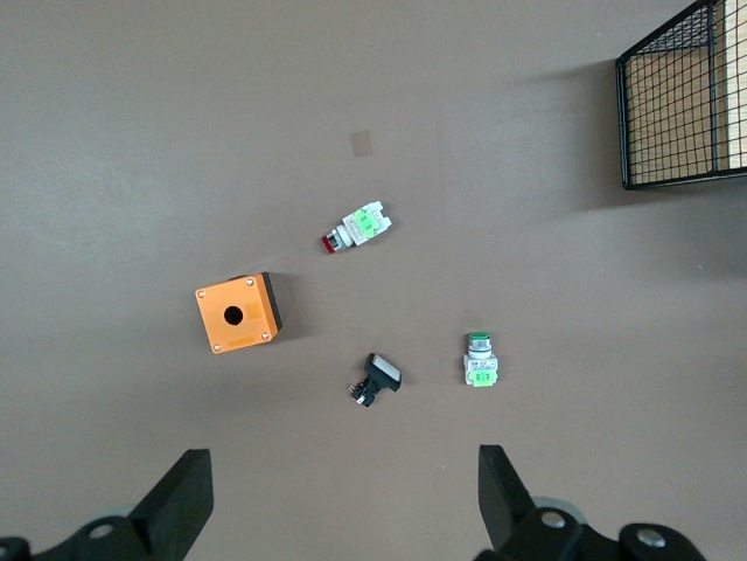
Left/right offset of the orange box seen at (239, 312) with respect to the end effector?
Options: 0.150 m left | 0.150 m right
0.150 m left
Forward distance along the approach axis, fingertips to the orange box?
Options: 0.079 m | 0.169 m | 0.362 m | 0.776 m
0.362 m
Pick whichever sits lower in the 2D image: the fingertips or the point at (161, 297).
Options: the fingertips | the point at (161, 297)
the fingertips
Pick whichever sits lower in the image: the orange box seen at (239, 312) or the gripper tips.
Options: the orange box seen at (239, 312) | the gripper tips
the gripper tips
